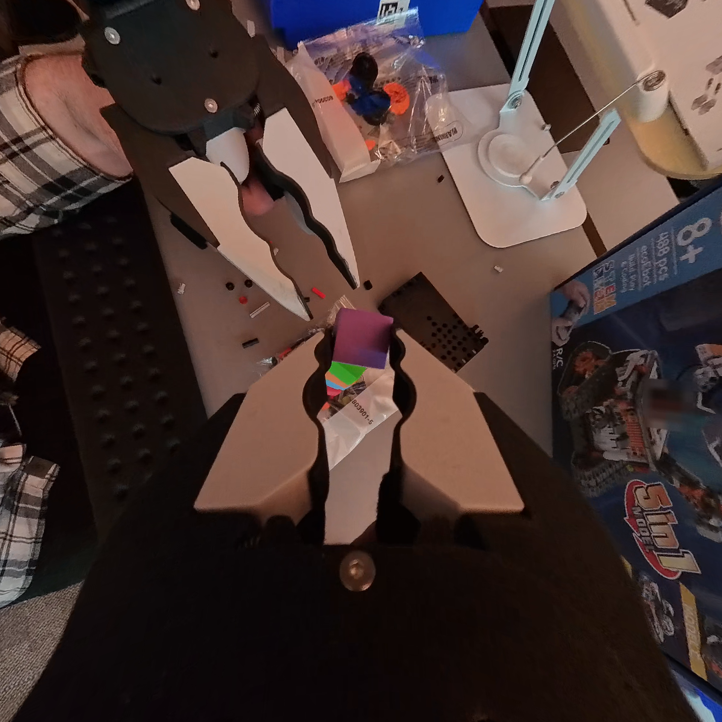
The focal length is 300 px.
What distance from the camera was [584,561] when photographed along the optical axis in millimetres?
54

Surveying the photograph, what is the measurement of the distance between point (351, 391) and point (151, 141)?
0.230 metres

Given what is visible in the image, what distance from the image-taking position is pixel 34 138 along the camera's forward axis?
0.659ft

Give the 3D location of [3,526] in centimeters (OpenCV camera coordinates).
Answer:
(-37.8, 17.5, 32.0)

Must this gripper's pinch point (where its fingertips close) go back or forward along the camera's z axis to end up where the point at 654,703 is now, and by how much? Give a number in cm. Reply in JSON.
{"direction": "back", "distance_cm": 11.3}

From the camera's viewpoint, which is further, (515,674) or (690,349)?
(690,349)

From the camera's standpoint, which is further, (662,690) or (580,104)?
(580,104)

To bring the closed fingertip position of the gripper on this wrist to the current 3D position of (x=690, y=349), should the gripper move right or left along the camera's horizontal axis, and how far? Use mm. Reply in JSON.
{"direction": "right", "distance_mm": 227}

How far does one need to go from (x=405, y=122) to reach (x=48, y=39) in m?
0.397

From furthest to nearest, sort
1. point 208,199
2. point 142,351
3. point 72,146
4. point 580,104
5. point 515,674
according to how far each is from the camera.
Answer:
point 580,104 → point 142,351 → point 72,146 → point 208,199 → point 515,674

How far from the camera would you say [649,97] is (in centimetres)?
20.8

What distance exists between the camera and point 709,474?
18.9 centimetres

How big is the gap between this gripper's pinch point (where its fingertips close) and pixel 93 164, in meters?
0.245

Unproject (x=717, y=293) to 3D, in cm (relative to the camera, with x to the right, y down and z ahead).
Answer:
(23.3, -4.4, 19.8)

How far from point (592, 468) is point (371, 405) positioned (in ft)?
0.683

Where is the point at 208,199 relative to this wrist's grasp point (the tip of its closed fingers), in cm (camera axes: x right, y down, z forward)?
(-7.9, -6.9, 0.4)

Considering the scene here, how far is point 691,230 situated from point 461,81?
36.2 centimetres

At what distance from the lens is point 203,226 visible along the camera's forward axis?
157 mm

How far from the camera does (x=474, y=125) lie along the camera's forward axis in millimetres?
399

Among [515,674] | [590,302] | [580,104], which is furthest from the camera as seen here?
[580,104]

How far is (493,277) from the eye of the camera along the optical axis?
14.33 inches

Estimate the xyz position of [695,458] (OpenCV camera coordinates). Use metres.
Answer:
(0.218, 0.063, 0.197)

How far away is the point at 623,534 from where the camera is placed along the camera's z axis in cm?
23.8

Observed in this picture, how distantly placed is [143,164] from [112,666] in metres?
0.186

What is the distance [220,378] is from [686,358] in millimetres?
372

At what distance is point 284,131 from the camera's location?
164 mm

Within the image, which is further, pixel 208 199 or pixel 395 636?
pixel 208 199
